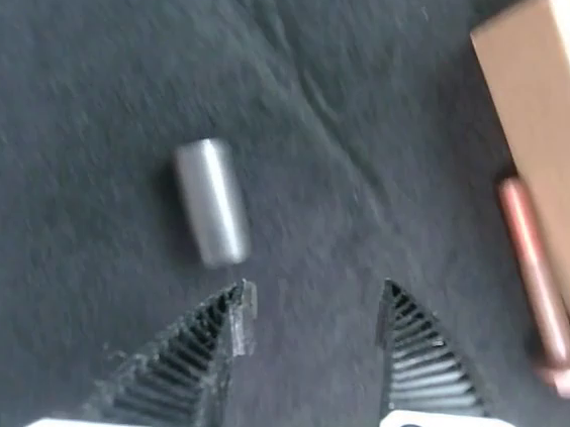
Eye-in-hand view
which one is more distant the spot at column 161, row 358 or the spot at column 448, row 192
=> The spot at column 448, row 192
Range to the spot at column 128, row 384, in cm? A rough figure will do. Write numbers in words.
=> Nine centimetres
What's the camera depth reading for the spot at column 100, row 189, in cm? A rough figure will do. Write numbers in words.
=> Fifteen centimetres
